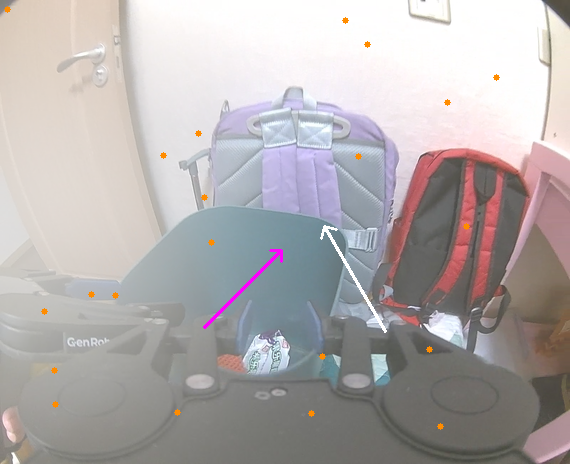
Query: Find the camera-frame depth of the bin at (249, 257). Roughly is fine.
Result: 40 cm
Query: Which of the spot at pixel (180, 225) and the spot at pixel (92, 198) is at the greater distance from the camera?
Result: the spot at pixel (92, 198)
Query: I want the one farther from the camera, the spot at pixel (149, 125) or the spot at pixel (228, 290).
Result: the spot at pixel (149, 125)
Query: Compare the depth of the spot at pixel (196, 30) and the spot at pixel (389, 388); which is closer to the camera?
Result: the spot at pixel (389, 388)
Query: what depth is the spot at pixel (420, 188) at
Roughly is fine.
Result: 43 cm
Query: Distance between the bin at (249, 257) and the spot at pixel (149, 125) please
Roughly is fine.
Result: 52 cm
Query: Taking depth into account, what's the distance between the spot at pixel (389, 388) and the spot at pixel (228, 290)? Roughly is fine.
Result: 40 cm
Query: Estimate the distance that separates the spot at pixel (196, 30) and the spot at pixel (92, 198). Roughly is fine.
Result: 57 cm
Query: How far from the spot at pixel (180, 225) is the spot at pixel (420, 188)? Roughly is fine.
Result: 41 cm
